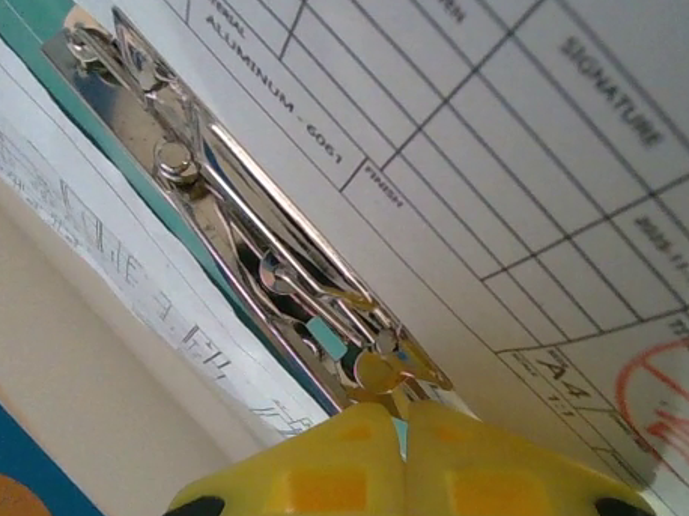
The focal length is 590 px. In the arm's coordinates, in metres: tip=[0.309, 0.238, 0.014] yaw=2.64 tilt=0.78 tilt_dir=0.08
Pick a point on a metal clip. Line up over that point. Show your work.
Metal clip: at (224, 182)
Going straight down, the gripper lands at: (435, 400)
Gap right in the image ≈ -0.045 m
Gap up in the image ≈ 0.022 m
Image right, in the arm's axes = (cos(yaw), sin(yaw)) = (cos(2.64), sin(2.64)) = (-0.877, 0.481)
Image up, in the arm's axes = (-sin(yaw), cos(yaw)) = (-0.481, -0.877)
Move = gap right · image right + gap up · image up = -0.045 · (-0.877, 0.481) + 0.022 · (-0.481, -0.877) = (0.029, -0.041) m
Target = tip + move = (0.309, 0.238) + (0.029, -0.041) = (0.338, 0.197) m
Length of the move = √(0.029² + (-0.041)²) = 0.050 m
Already lined up (within 0.02 m)? 0.050 ≥ 0.02, so no
